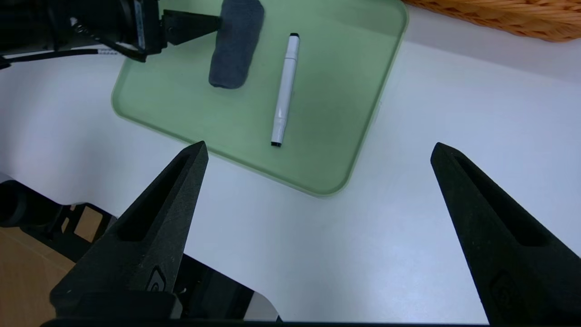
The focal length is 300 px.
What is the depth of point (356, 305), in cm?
34.8
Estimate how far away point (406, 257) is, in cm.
34.1
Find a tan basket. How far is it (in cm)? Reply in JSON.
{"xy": [545, 19], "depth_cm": 26.4}
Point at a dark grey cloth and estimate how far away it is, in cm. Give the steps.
Position in the image: (234, 24)
Edge pixels: (216, 39), (255, 47)
Size in pixels = √((255 − 216)² + (47 − 39)²) = 40 px
Actual size ≈ 5.2 cm
Depth = focal length × actual size ÷ size in pixels = 300 × 5.2 ÷ 40 = 39.0 cm
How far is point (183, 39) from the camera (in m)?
0.29
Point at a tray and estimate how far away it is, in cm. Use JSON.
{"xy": [352, 30], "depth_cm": 38.4}
